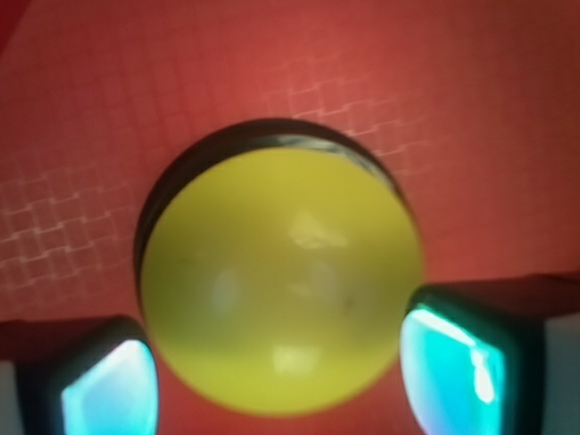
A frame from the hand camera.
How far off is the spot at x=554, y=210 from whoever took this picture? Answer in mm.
121 mm
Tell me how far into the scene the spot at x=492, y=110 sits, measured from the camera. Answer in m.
0.111 m
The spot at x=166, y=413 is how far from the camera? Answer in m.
0.119 m
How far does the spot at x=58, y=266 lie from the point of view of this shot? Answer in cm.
10.5 cm
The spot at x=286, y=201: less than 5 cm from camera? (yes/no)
No
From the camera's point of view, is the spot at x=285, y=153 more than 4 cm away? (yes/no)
Yes
